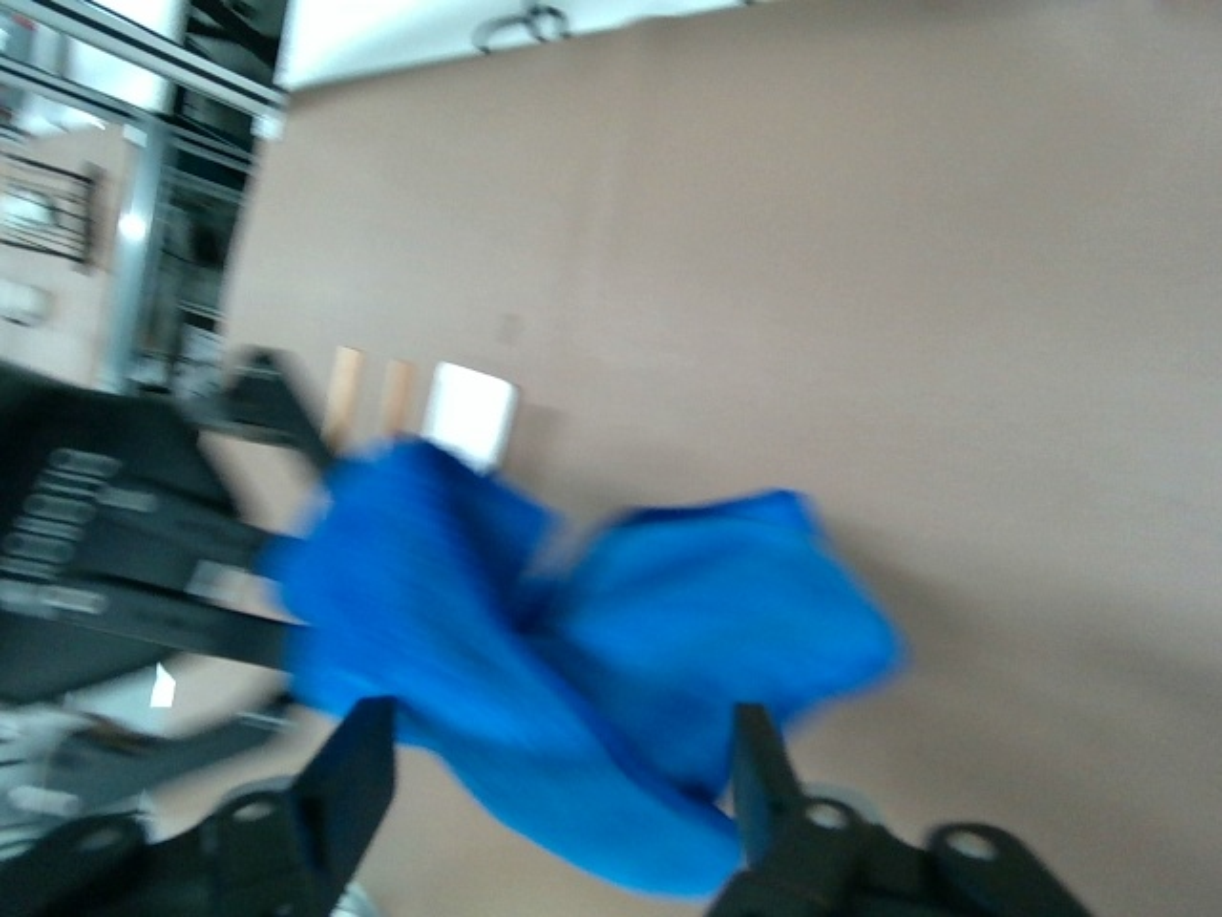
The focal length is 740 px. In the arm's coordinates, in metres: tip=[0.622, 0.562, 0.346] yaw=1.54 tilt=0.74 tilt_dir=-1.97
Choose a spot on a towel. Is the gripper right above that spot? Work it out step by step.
Towel: at (573, 650)
Going straight down, the gripper lands at: (594, 723)
Gap right in the image ≈ -0.022 m
Gap up in the image ≈ 0.013 m
Image right, in the arm's axes = (cos(yaw), sin(yaw)) = (cos(1.54), sin(1.54)) = (0.031, 1.000)
Image up, in the arm's axes = (-sin(yaw), cos(yaw)) = (-1.000, 0.031)
Move = gap right × image right + gap up × image up = -0.022 × (0.031, 1.000) + 0.013 × (-1.000, 0.031) = (-0.014, -0.022) m
Goal = tip + move = (0.622, 0.562) + (-0.014, -0.022) = (0.608, 0.540) m
Distance to move = √((-0.014)² + (-0.022)²) = 0.026 m
Lined up (within 0.02 m)? 0.026 ≥ 0.02, so no
